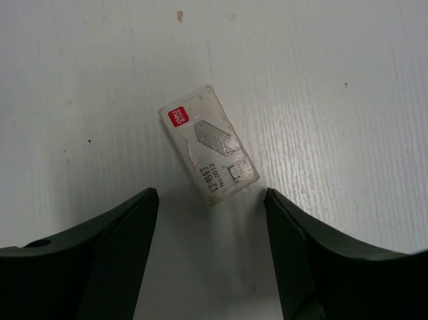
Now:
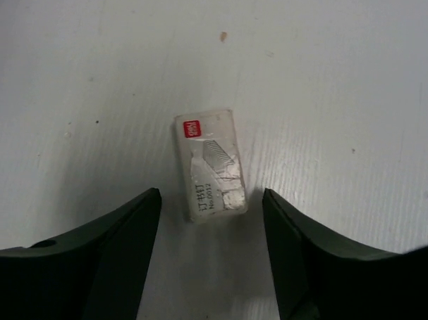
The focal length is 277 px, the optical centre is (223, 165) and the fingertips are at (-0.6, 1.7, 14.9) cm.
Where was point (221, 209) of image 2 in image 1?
[232, 184]
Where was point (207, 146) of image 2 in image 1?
[198, 128]
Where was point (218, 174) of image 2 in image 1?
[218, 151]
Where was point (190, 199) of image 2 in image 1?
[199, 185]
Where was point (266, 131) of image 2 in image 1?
[252, 95]
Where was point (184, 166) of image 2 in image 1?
[183, 155]
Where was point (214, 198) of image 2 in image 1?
[221, 176]
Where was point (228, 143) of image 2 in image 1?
[218, 118]
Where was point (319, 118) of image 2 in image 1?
[301, 64]
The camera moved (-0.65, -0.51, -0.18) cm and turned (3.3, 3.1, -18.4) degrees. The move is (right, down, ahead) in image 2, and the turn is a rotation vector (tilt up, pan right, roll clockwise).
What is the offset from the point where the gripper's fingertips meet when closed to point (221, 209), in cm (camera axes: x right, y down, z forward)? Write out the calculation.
In image 1: (232, 184)
Lens distortion: small
Corrected for the turn = (232, 184) rotated by (-3.3, -3.1, 18.4) degrees = (208, 199)
Disparity in x = 208 − 221 = -13 px
Pixels from centre = 208 − 223 = -15 px
Depth = (focal length × move right − pixels from centre × move ahead) / disparity = (277 × (-0.65) − (-15) × (-0.18)) / (-13) = (-180.05 − 2.7) / (-13) = -182.75 / (-13) = 14.1 cm
Right of the camera = (x − centre x) × depth / focal length = (221 − 223) × 14.1 / 277 = -0.1 cm
Down from the camera = (y − centre y) × depth / focal length = (209 − 165) × 14.1 / 277 = 2.2 cm
From the fingertips = (right, down, depth) − fingertips = (-0.1, 2.2, 14.1) − (-0.6, 1.7, 14.9) = (0.5, 0.5, -0.8) cm
Between the fingers? yes
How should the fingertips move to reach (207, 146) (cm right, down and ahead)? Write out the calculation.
In image 1: (198, 128)
Lens distortion: small, but the shift is too small to rely on once the turn is undone
Depth ≈ 14.1 cm
Right of the camera = (x − centre x) × depth / focal length = (207 − 223) × 14.1 / 277 = -0.8 cm
Down from the camera = (y − centre y) × depth / focal length = (146 − 165) × 14.1 / 277 = -1.0 cm
From the fingertips = (right, down, depth) − fingertips = (-0.8, -1.0, 14.1) − (-0.6, 1.7, 14.9) = (-0.2, -2.7, -0.8) cm
Between the fingers? no
